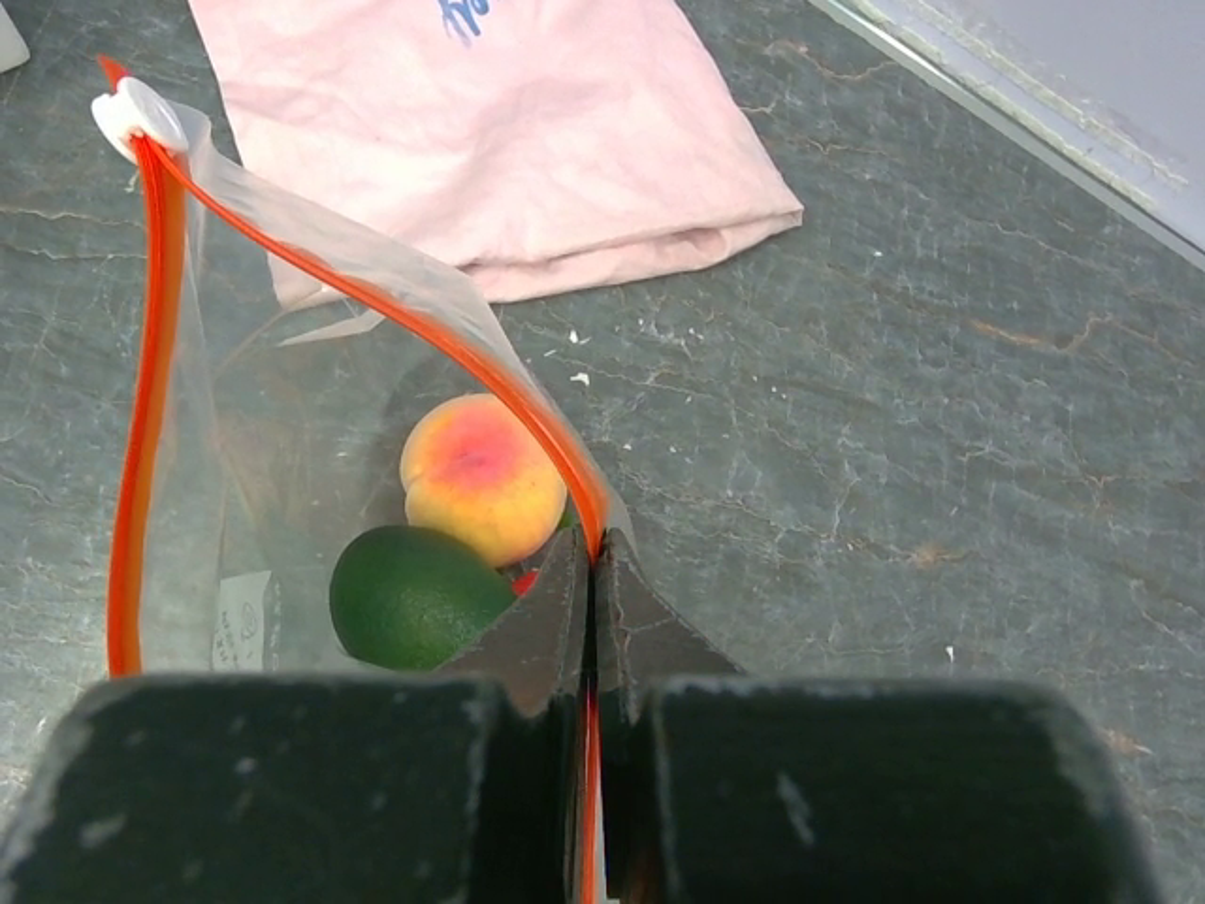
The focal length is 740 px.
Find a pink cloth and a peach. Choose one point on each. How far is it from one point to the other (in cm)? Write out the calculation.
Pink cloth: at (554, 145), depth ≈ 41.1 cm
Peach: at (482, 484), depth ≈ 31.6 cm
Offset across the image ≈ 18.8 cm
Depth offset = 41.1 - 31.6 = 9.5 cm
Distance = sqrt(offset across the image^2 + depth offset^2) = sqrt(18.8^2 + 9.5^2) = 21.1 cm
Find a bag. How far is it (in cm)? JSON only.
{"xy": [277, 403], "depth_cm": 37.4}
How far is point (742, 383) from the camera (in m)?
0.436
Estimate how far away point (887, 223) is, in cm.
49.5
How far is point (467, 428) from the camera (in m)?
0.327
